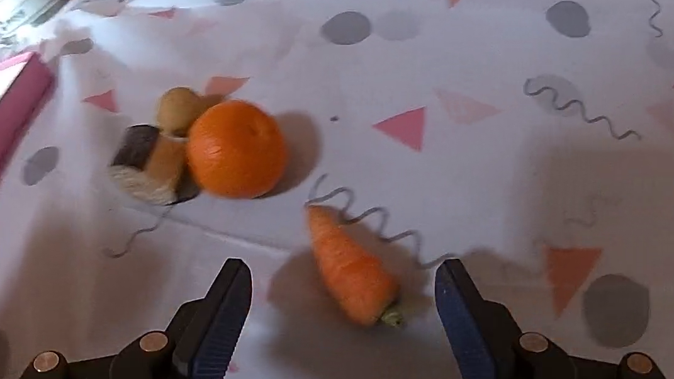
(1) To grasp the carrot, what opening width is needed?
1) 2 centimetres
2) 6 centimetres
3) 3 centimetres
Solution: 1)
